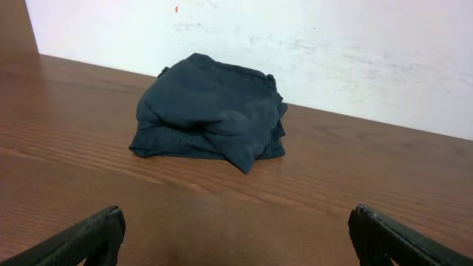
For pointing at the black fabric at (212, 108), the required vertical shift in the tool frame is down.
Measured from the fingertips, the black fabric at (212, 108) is 0.263 m away.
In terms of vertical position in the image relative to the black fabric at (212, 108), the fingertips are further down.
